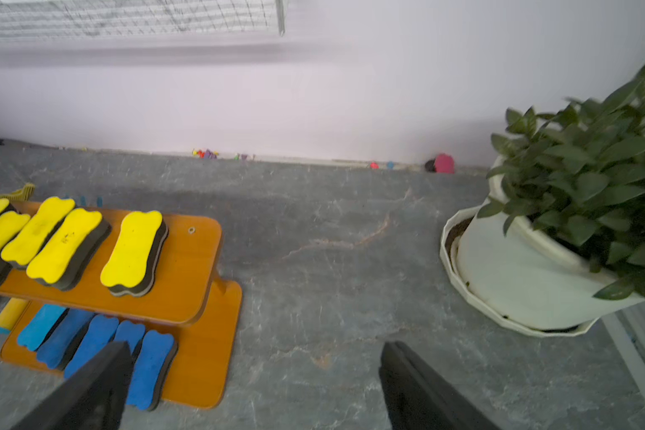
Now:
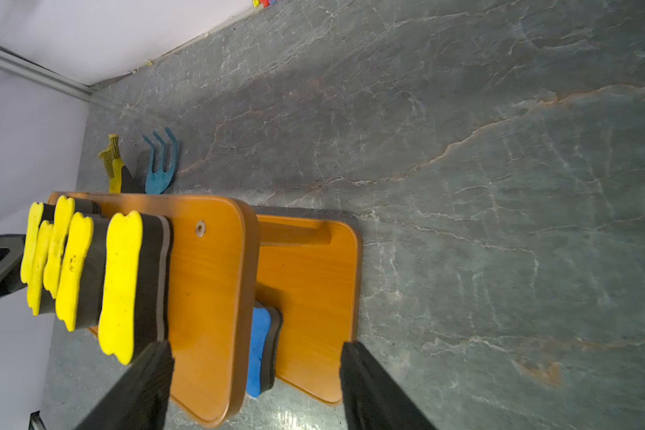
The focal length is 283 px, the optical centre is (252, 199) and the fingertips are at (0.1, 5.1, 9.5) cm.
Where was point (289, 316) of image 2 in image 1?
[184, 345]
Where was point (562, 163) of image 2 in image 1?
[329, 266]
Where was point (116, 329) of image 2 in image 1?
[125, 268]
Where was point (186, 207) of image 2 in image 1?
[181, 220]
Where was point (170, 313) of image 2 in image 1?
[158, 269]
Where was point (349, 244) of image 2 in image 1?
[237, 295]
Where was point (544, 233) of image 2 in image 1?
[324, 294]
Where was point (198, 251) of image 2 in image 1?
[186, 241]
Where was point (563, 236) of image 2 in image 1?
[329, 295]
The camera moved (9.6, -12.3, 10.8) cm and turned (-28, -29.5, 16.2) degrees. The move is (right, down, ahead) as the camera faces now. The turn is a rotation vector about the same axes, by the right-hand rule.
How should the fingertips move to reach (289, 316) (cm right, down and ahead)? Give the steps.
Same point in image 1: (184, 345)
Lens distortion: small
Corrected for the turn = (184, 345) rotated by (28, 29.5, -16.2) degrees = (355, 188)
Parallax in y = 188 − 316 = -128 px
Pixels from centre = 188 − 199 = -11 px
Depth = (focal length × move down − pixels from centre × move ahead) ÷ parallax = (283 × (-12.3) − (-11) × 10.8) ÷ (-128) = (-3480.9 − (-118.8)) ÷ (-128) = -3362.1 ÷ (-128) = 26.3 cm
Right of the camera ≈ 3.4 cm
Down from the camera ≈ 10.1 cm
From the fingertips = (right, down, depth) − fingertips = (3.4, 10.1, 26.3) − (0.1, 5.1, 9.5) = (3.3, 5.0, 16.8) cm
Is that point where the fingertips would close? no
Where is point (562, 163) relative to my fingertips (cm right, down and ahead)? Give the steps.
Same point in image 1: (329, 266)
Lens distortion: small, but non-square pixels can throw off triangulation
Estimated depth ≈ 16.7 cm
Right of the camera ≈ 18.4 cm
Down from the camera ≈ -2.0 cm
From the fingertips = (right, down, depth) − fingertips = (18.4, -2.0, 16.7) − (0.1, 5.1, 9.5) = (18.3, -7.1, 7.2) cm
Is that point where the fingertips would close? no
